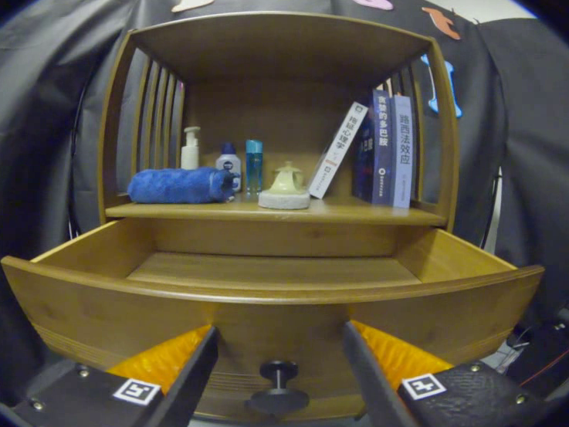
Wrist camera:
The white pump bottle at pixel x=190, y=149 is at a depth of 56.3 cm.
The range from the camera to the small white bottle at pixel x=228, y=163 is 58.3 cm.
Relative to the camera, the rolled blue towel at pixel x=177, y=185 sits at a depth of 36.9 cm.
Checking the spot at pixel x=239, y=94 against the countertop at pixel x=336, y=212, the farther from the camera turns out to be the spot at pixel x=239, y=94.
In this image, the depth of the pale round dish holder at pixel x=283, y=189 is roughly 35.6 cm.
